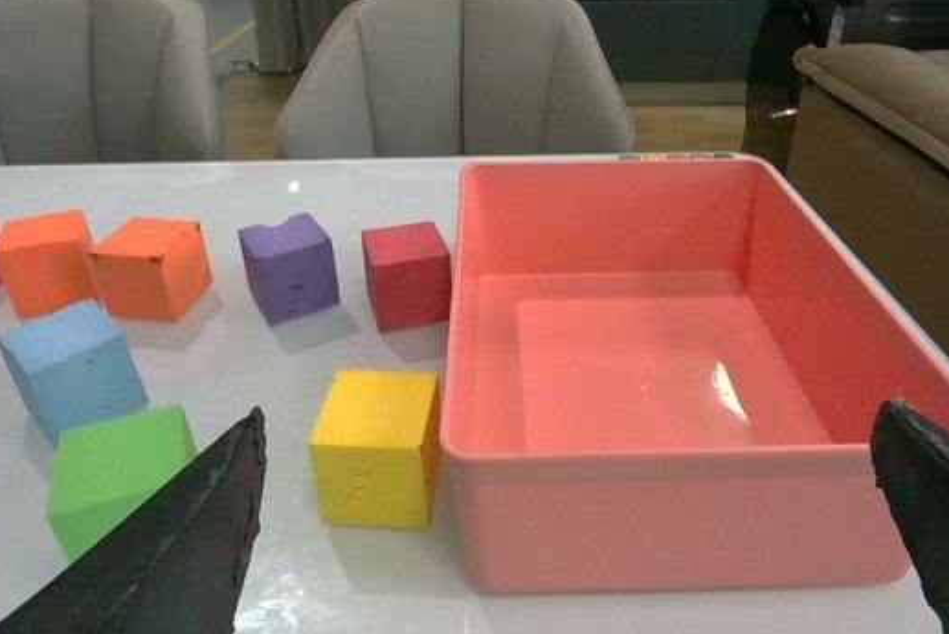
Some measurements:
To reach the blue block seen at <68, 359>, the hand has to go left.
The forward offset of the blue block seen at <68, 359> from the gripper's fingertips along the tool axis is 27.6 centimetres.
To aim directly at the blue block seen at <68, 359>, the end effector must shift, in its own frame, down.
